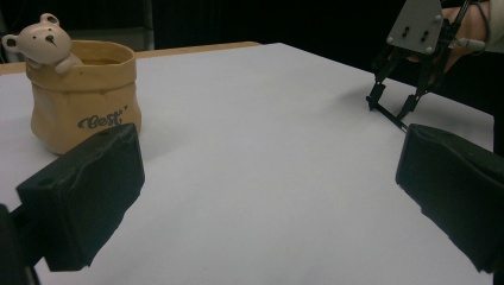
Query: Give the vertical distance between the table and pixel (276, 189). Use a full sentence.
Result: Measured up from the table, pixel (276, 189) is at 0.0 cm.
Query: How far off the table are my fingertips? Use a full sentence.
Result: The tool tip's height over the table is 8.7 cm.
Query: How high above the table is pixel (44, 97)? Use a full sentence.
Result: Measured up from the table, pixel (44, 97) is at 5.1 cm.
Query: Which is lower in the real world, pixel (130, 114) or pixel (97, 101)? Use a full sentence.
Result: Of pixel (130, 114) and pixel (97, 101), pixel (130, 114) is lower.
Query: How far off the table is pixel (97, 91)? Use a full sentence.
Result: Relative to the table, the height of pixel (97, 91) is 5.7 cm.
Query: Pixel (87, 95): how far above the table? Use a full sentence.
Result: Relative to the table, the height of pixel (87, 95) is 5.5 cm.
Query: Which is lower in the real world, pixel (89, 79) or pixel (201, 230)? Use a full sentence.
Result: Of pixel (89, 79) and pixel (201, 230), pixel (201, 230) is lower.
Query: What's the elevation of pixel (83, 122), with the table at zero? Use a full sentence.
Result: Pixel (83, 122) is 3.3 cm above the table.
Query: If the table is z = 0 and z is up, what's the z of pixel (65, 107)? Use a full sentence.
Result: Measured up from the table, pixel (65, 107) is at 4.6 cm.
